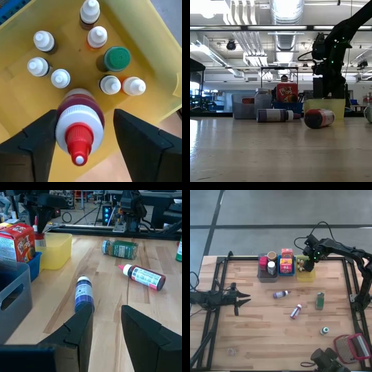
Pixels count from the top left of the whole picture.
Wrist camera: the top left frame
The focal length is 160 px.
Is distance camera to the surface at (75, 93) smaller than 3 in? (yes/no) No
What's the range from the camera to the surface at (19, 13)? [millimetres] About 112 mm from the camera.
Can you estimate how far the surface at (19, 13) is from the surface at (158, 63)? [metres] Looks like 0.124 m.
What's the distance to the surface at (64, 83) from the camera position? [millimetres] Maybe 145 mm.
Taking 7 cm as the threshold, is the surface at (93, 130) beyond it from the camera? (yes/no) Yes
